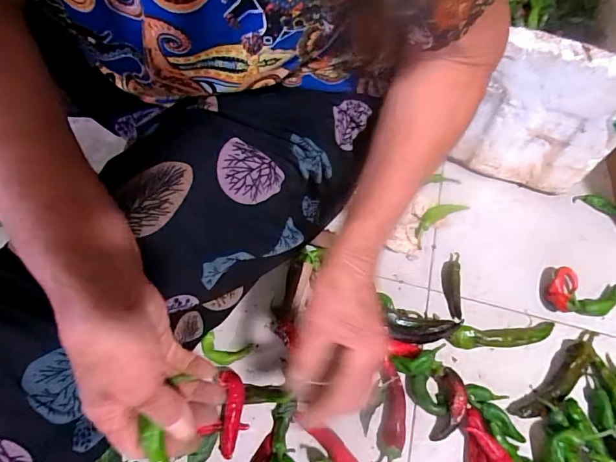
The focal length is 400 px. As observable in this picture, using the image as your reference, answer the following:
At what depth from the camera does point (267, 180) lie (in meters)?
0.335

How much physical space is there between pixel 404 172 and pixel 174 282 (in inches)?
8.09

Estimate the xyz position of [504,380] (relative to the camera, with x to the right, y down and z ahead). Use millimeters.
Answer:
(249, 189, 511)

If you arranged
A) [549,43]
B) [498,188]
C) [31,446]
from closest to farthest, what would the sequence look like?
[31,446] → [549,43] → [498,188]

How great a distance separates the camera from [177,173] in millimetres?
304

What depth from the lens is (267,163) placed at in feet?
1.087

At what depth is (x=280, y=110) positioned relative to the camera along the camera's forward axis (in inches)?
13.29

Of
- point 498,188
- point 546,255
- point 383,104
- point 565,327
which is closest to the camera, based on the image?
point 383,104

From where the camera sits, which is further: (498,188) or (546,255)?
(498,188)

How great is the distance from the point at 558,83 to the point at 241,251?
1.498 feet

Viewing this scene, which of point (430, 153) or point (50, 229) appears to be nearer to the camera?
point (50, 229)

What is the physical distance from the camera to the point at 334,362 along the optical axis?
12.09 inches

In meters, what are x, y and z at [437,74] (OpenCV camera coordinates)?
(0.104, -0.127, 0.327)

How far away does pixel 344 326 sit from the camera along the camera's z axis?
298mm

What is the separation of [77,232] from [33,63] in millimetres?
122

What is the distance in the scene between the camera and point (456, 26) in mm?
275

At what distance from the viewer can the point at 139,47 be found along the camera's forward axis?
28.9cm

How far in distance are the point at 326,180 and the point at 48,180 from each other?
228 millimetres

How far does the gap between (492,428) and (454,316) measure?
0.460 feet

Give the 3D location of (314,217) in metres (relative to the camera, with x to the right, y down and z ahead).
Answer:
(0.007, -0.015, 0.426)

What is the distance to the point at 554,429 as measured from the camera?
473mm

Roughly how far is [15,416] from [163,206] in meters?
0.163

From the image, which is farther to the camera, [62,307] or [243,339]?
[243,339]
